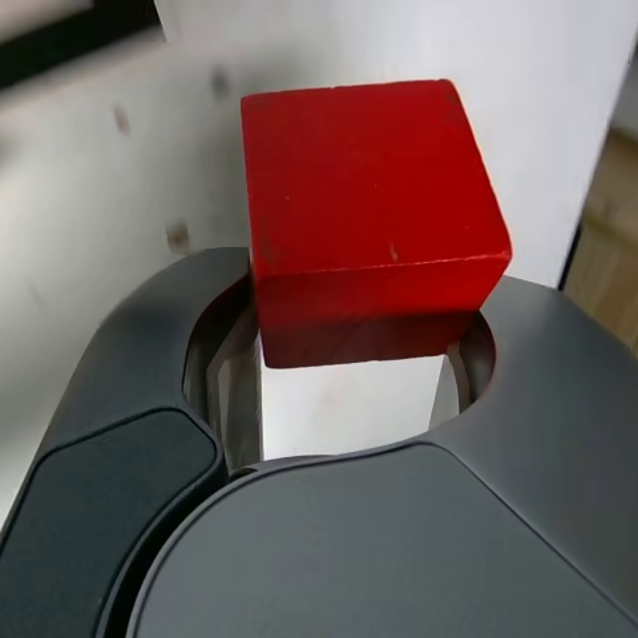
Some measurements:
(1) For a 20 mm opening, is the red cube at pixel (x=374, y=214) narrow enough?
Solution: No
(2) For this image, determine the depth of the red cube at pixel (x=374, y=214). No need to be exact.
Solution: 8 cm
